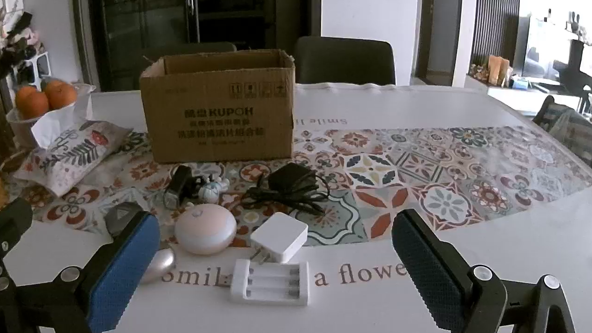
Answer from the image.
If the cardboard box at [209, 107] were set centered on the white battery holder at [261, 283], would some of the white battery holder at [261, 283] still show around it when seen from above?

No

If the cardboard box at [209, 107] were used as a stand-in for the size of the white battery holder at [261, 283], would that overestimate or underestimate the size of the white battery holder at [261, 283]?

Overestimate

